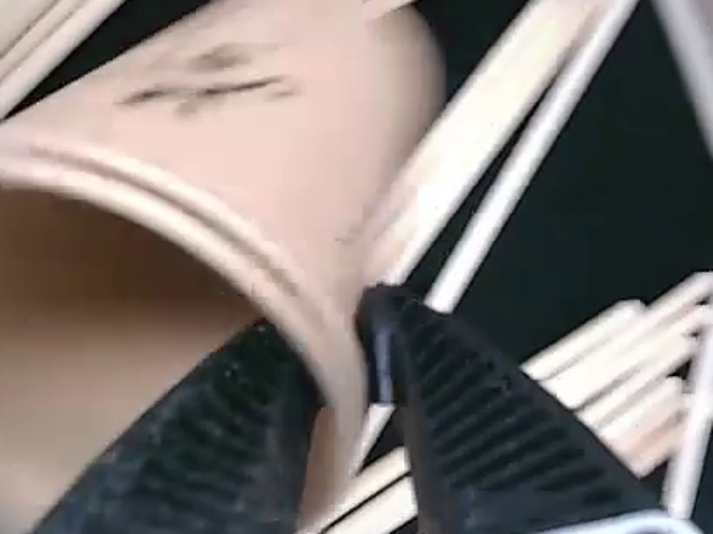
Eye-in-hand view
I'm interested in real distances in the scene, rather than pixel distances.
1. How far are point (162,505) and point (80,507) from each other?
0.9cm
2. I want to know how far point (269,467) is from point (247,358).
2.3cm
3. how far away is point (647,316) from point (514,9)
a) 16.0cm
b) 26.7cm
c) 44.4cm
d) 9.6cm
d
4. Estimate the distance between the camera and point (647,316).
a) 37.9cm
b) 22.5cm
b
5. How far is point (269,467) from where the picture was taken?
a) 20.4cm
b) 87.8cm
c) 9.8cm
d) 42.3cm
c
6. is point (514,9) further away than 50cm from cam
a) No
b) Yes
a
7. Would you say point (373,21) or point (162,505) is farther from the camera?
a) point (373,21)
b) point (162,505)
a
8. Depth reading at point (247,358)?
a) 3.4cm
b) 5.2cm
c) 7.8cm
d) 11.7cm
d
